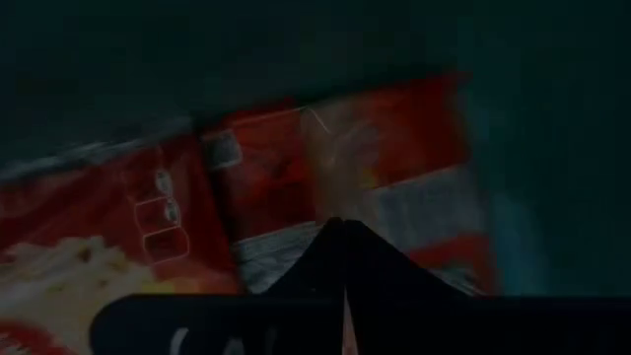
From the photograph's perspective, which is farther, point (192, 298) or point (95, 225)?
point (95, 225)

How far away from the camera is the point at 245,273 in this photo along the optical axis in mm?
140

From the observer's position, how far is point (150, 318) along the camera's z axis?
0.035m

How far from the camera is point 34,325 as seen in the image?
0.137m

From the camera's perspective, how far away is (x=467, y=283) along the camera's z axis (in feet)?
0.506

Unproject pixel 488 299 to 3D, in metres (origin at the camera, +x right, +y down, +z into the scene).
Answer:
(0.019, 0.013, 0.036)

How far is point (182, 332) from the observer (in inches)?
1.40

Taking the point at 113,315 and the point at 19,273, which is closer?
the point at 113,315

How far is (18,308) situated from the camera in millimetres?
135

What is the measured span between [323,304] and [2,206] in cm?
16.0

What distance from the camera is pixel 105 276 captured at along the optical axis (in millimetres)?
137

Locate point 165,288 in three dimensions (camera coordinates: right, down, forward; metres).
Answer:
(-0.067, 0.047, 0.138)

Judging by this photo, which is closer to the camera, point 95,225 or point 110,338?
point 110,338

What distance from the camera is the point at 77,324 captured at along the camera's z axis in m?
0.139
